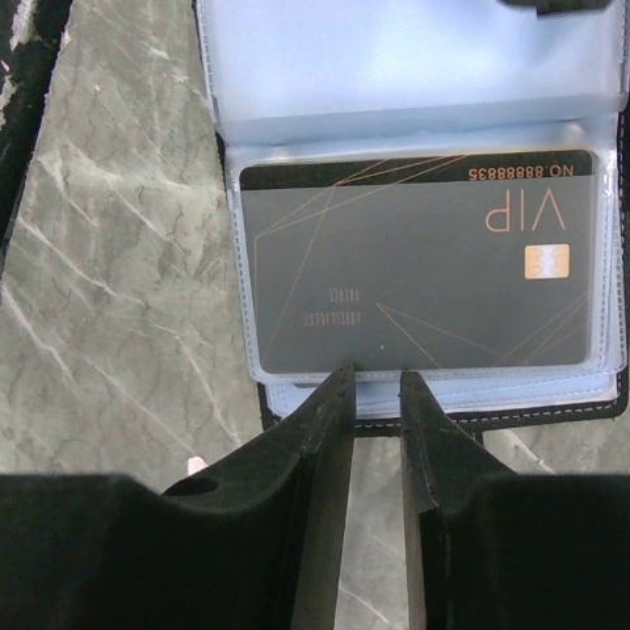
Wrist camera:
Width-wise, the grey credit card located at (421,255) comes in at 5 centimetres.
At full length, the grey credit card located at (421,255) measures close to 9 centimetres.
